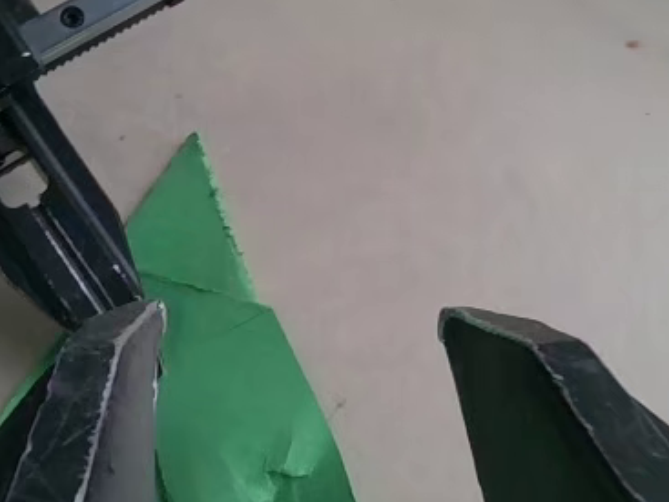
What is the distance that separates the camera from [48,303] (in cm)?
16.5

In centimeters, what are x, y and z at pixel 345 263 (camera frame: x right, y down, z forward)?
(0.3, 0.3, 19.3)

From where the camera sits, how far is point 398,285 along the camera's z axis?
0.617ft

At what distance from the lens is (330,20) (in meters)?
0.243

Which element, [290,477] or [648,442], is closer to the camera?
[648,442]

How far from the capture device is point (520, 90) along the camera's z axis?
0.217 meters

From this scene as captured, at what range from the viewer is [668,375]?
0.167 m

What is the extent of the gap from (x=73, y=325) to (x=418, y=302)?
0.086 metres

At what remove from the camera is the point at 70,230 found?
0.168 meters

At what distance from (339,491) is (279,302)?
0.051 m

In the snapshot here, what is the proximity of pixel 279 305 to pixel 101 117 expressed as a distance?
3.71 inches

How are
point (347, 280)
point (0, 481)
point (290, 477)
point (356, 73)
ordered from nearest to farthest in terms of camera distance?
point (0, 481) → point (290, 477) → point (347, 280) → point (356, 73)

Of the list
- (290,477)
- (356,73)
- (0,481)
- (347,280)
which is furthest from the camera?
(356,73)

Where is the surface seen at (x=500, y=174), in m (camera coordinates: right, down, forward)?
(0.045, -0.021, 0.203)

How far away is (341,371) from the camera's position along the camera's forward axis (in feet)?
0.578

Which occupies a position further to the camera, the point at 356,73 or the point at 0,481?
the point at 356,73

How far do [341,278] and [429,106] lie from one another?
6.3cm

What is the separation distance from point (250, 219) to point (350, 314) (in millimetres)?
42

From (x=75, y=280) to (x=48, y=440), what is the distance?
109 millimetres

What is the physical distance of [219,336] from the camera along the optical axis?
0.183 meters

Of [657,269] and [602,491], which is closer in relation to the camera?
[602,491]

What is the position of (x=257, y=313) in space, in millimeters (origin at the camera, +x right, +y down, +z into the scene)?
(-20, 16, 187)

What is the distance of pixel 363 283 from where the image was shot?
0.189 metres
